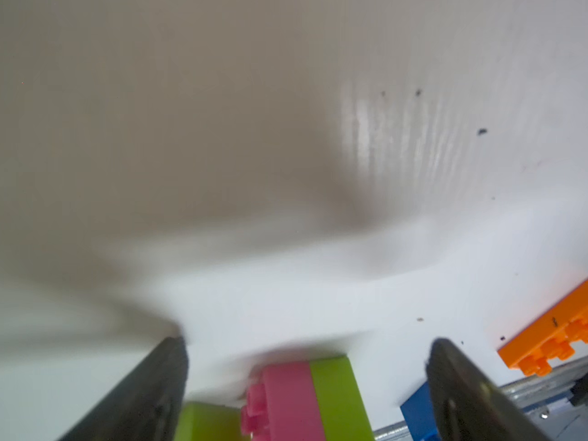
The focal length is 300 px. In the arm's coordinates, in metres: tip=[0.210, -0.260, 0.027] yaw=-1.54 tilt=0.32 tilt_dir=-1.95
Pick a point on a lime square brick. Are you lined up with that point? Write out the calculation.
Lime square brick: at (350, 437)
Spot straight below the gripper: (294, 314)
Error right in the picture ≈ 0.013 m
Error up in the picture ≈ -0.040 m
Picture right, in the arm's axes = (cos(yaw), sin(yaw)) = (cos(-1.54), sin(-1.54)) = (0.031, -1.000)
Picture up, in the arm's axes = (-sin(yaw), cos(yaw)) = (1.000, 0.031)
Move = error right · picture right + error up · picture up = 0.013 · (0.031, -1.000) + (-0.040) · (1.000, 0.031) = (-0.040, -0.014) m
Goal = tip + move = (0.210, -0.260) + (-0.040, -0.014) = (0.170, -0.274) m
Length of the move = √((-0.040)² + (-0.014)²) = 0.042 m
Lined up (within 0.02 m)? 0.042 ≥ 0.02, so no
